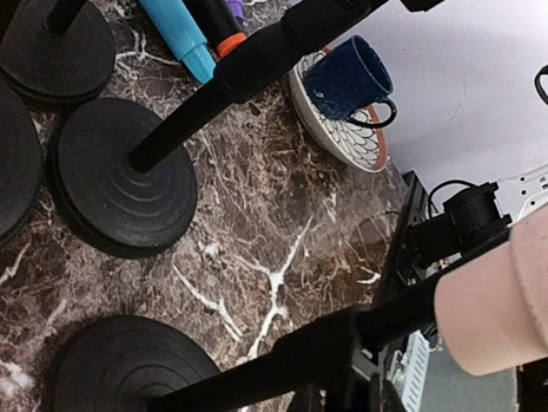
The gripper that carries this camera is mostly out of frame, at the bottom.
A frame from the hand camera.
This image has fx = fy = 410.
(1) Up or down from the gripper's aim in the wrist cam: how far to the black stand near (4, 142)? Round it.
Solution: Jog 4 cm up.
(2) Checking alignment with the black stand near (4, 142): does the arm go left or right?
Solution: Looks like left.
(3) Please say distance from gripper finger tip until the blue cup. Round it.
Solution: 42 cm, roughly.
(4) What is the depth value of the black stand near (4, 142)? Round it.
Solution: The black stand near (4, 142) sits about 16 cm away.
